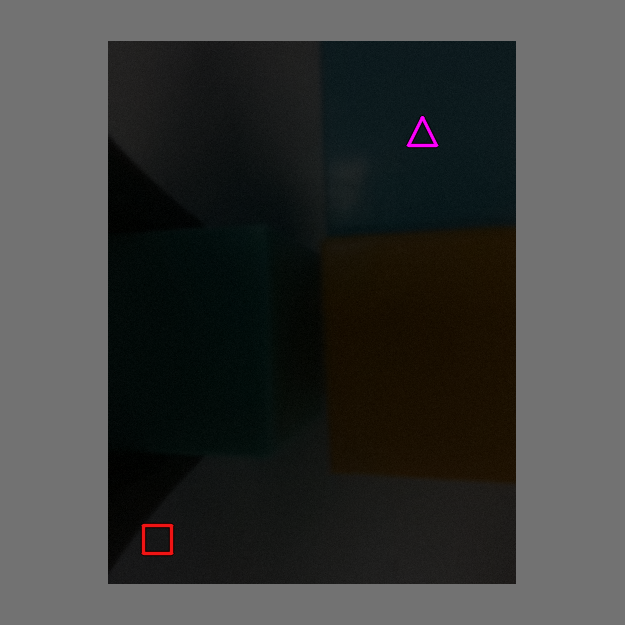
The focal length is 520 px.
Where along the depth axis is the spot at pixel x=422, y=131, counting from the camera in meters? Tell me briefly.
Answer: Maybe 0.085 m.
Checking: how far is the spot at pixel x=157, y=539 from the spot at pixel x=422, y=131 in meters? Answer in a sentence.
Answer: That's roughly 0.084 m.
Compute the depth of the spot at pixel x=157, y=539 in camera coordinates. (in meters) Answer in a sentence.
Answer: It's about 0.094 m away.
